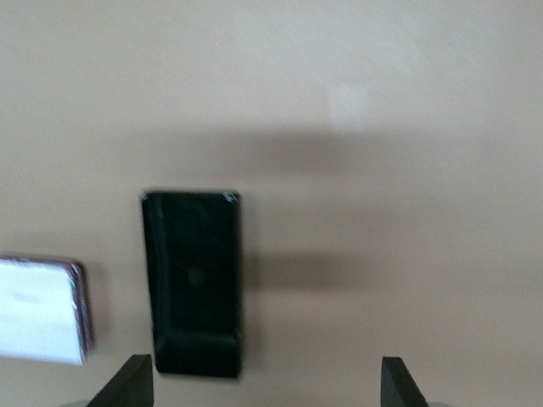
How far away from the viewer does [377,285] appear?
29.0 cm

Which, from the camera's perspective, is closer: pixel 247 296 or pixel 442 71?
pixel 442 71

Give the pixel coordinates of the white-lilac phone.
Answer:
(35, 308)

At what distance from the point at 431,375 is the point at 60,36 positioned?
1.221 ft

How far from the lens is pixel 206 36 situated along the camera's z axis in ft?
0.845

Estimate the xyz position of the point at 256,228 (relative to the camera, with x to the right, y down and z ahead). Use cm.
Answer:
(-1.1, 1.9, 28.9)

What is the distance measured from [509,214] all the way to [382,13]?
0.534 ft

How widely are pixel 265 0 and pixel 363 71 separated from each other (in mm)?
76

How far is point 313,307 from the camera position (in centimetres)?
30.0

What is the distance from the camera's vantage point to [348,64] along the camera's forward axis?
0.829ft

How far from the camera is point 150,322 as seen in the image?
0.321 m

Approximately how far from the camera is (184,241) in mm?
283

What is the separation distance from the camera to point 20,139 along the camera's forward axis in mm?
290

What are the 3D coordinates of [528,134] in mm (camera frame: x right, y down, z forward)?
(172, -46, 251)

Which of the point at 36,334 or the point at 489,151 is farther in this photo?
the point at 36,334

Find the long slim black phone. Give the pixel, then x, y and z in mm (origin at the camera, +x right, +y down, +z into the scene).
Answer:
[193,282], at (-58, 59, 290)

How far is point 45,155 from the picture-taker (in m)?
0.291

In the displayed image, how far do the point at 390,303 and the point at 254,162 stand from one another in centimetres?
14.9

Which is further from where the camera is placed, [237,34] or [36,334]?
[36,334]
